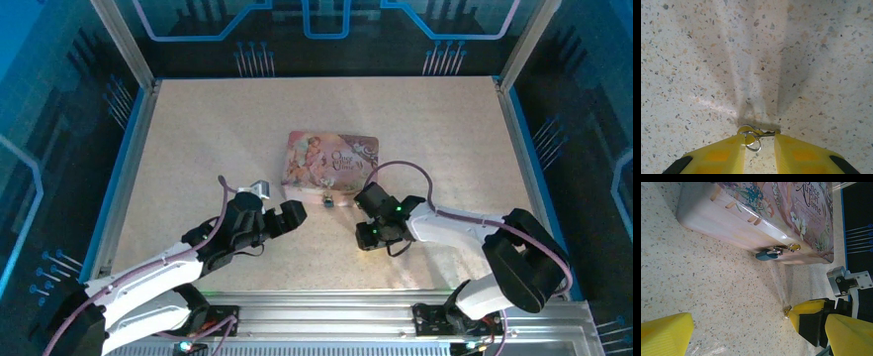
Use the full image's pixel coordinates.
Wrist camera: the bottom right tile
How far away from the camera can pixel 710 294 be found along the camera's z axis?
176 mm

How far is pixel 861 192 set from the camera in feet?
2.18

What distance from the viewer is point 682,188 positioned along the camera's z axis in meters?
0.16

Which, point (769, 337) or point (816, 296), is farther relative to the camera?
point (816, 296)

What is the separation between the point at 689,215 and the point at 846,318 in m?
0.15

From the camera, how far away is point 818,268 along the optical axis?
41.0cm

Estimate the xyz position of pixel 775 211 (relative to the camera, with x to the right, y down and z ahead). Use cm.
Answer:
(1.9, -5.7, 14.1)

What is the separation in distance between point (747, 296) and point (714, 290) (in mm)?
55

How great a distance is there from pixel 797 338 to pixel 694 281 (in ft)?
0.83

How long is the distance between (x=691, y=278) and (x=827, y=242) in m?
0.21

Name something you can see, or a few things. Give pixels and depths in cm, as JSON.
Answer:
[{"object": "padlock", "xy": [766, 255], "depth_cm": 19.5}, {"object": "key", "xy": [787, 311], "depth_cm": 28.3}]

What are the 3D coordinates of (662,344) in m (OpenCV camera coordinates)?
(-0.044, 0.036, 0.065)

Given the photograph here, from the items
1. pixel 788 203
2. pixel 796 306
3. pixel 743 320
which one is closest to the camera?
pixel 788 203

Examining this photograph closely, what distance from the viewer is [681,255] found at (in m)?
0.16

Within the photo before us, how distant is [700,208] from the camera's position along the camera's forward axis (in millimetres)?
116

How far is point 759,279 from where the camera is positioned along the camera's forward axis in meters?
0.24

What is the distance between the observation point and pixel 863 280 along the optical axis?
0.630ft

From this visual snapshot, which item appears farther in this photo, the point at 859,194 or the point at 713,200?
the point at 859,194
